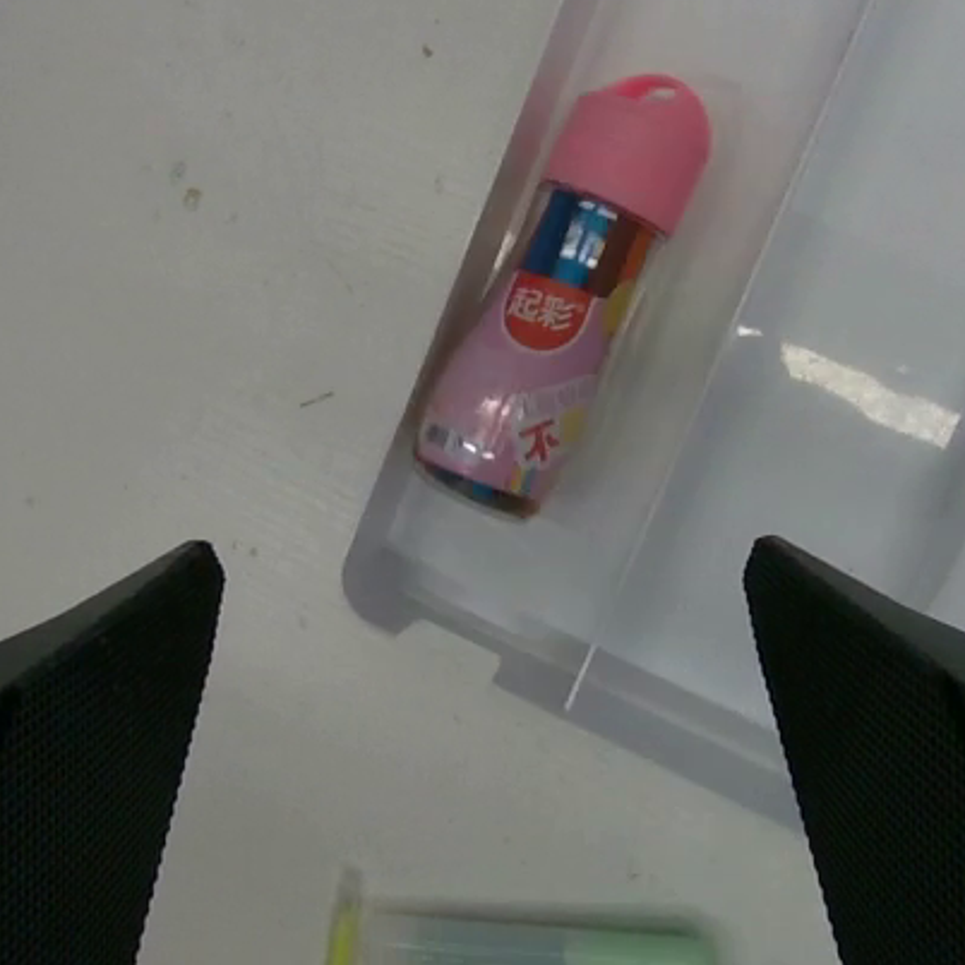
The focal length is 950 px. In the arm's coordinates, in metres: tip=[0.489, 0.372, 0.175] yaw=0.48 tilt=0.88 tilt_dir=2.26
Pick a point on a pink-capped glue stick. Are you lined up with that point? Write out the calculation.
Pink-capped glue stick: pixel (502, 426)
Spot straight below the gripper: (607, 463)
Offset right in the picture ~ -0.024 m
Offset up in the picture ~ 0.012 m
Picture right, in the arm's axes = (cos(yaw), sin(yaw)) = (cos(0.48), sin(0.48)) = (0.887, 0.462)
Picture up, in the arm's axes = (-sin(yaw), cos(yaw)) = (-0.462, 0.887)
Move = offset right * picture right + offset up * picture up = -0.024 * (0.887, 0.462) + 0.012 * (-0.462, 0.887) = (-0.027, 0.000) m
New position = tip + move = (0.489, 0.372) + (-0.027, 0.000) = (0.462, 0.372) m
Length of the move = sqrt((-0.027)**2 + 0.000**2) = 0.027 m
Lined up (within 0.02 m)? 0.027 >= 0.02, so no
